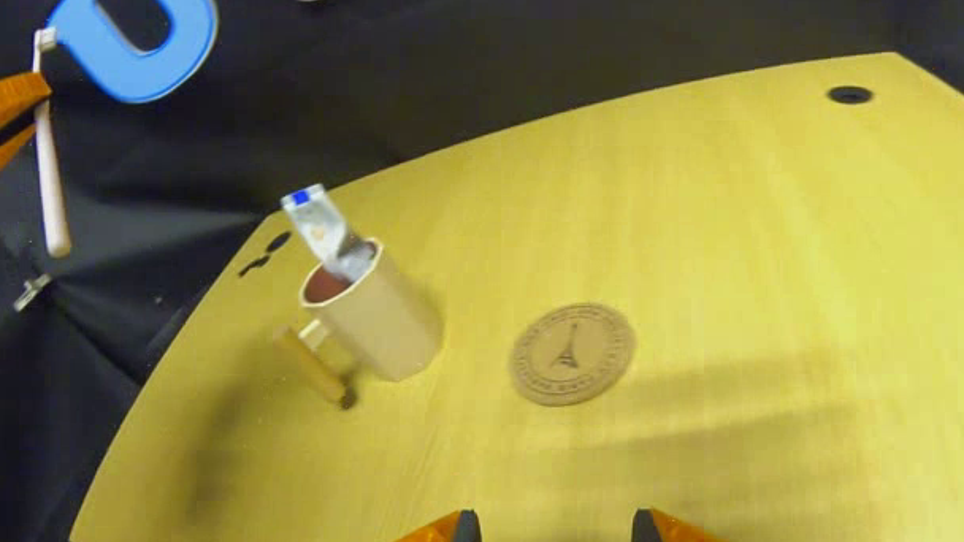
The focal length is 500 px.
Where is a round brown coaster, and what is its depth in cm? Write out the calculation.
Position in the image: (569, 352)
Edge pixels: (513, 374), (633, 334)
Size in the image = sqrt((633 - 513)^2 + (374 - 334)^2) = 126 px
True size: about 9.1 cm
Depth = focal length * true size / size in the image = 500 * 9.1 / 126 = 36.1 cm
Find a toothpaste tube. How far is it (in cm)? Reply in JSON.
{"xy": [316, 227], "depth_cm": 35.6}
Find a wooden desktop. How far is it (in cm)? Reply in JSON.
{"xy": [812, 347], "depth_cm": 27.0}
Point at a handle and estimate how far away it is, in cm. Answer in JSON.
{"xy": [316, 366], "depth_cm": 38.1}
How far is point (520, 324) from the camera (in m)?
0.398
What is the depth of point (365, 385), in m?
0.422
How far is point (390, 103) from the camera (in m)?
0.680
